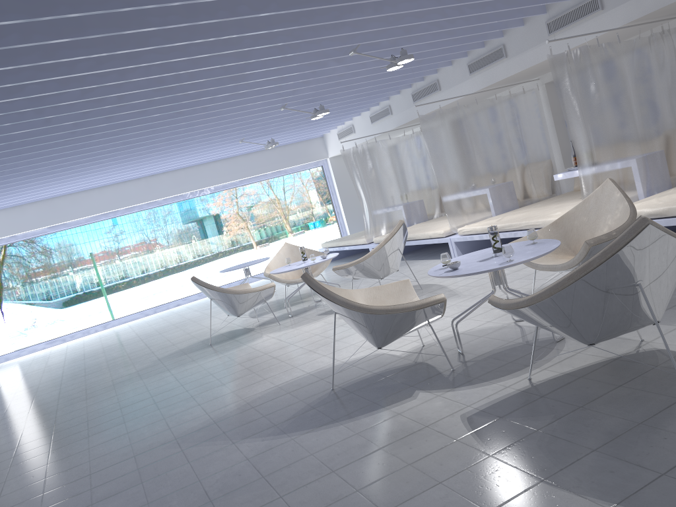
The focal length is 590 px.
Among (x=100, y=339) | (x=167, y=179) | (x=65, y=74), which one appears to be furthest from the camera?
(x=167, y=179)

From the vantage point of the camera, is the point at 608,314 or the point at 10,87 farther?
the point at 10,87

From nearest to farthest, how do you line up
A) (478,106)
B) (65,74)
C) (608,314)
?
(608,314), (65,74), (478,106)

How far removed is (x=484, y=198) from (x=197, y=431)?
16.9 ft

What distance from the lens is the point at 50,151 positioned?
257 inches

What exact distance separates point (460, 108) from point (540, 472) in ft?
19.6

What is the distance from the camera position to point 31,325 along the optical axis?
11.4m

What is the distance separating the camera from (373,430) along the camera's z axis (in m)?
2.88

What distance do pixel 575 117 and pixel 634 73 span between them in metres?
0.96

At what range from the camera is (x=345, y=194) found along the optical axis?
1225 centimetres

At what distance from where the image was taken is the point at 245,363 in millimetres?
5003

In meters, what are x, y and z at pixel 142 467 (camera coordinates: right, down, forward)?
(-1.08, 1.18, 3.25)

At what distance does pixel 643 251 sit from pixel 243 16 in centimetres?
284

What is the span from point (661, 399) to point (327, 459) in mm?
1448

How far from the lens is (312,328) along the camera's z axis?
18.6 feet

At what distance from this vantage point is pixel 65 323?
11.7 m

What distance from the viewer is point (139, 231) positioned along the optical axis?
12.3m

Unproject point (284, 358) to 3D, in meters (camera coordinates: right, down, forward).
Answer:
(-0.44, 0.86, 4.81)

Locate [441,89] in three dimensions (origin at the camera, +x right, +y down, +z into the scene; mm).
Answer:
(1453, -2307, 8232)

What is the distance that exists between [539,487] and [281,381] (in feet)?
7.93

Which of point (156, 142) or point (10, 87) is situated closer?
point (10, 87)

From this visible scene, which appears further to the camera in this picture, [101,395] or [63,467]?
[101,395]

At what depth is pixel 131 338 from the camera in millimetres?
8358
